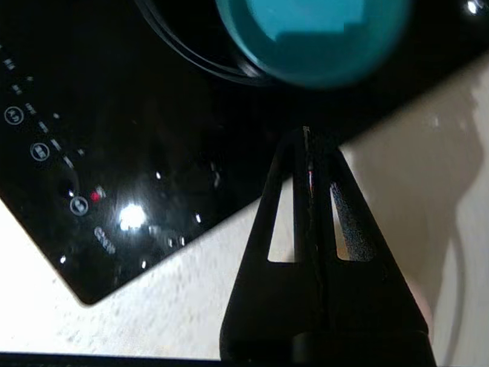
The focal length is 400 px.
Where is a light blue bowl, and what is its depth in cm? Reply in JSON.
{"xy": [312, 5], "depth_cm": 27.8}
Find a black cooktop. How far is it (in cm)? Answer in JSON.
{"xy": [60, 89], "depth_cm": 27.4}
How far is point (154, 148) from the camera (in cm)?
28.8
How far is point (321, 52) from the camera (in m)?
0.281
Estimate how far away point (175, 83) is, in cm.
28.3
